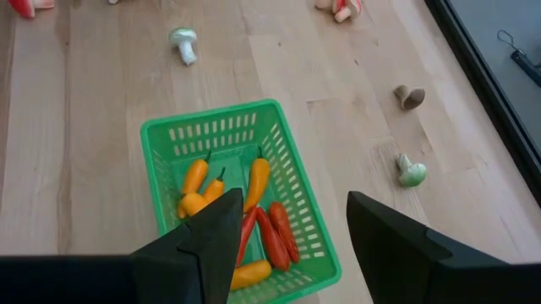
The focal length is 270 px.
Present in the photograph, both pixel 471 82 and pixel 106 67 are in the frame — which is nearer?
pixel 106 67

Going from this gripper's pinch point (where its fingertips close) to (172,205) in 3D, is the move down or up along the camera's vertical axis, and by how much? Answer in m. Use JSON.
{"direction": "down", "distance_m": 0.022}

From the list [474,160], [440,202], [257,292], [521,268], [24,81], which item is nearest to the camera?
[521,268]

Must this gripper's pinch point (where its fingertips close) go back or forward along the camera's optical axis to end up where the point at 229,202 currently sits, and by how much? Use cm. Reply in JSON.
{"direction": "back", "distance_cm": 1.9}

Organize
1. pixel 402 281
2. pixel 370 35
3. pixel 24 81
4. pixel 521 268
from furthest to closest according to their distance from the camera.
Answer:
pixel 370 35, pixel 24 81, pixel 402 281, pixel 521 268

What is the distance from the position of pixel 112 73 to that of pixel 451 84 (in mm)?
418

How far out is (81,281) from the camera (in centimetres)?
3.5

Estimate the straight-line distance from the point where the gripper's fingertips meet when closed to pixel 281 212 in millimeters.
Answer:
139

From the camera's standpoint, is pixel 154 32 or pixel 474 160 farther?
pixel 474 160

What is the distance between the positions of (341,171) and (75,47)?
302mm

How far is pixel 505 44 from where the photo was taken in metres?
1.876

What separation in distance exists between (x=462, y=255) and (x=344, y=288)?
211 millimetres

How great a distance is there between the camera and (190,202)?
21.9 cm

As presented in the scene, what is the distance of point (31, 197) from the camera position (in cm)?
22.1

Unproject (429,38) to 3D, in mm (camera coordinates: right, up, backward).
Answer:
(230, 169, -400)

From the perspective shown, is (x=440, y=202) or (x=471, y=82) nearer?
(x=440, y=202)

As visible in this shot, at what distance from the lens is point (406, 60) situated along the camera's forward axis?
0.372 meters

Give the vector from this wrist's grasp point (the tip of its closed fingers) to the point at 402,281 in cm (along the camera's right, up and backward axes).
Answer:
(2.3, -1.4, 3.9)

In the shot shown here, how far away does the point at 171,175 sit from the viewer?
0.241 m

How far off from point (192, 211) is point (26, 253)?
12.6cm

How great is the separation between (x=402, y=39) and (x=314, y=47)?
0.141m

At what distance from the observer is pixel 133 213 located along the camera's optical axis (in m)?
0.232

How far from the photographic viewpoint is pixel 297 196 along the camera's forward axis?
22.8 centimetres

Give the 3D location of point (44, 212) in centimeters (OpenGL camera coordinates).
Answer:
(-18.4, -4.7, -21.8)

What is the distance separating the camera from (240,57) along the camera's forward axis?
31.6cm

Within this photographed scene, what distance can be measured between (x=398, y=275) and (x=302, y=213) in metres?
0.154

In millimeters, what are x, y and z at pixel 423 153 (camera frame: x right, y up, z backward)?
(176, 1, -320)
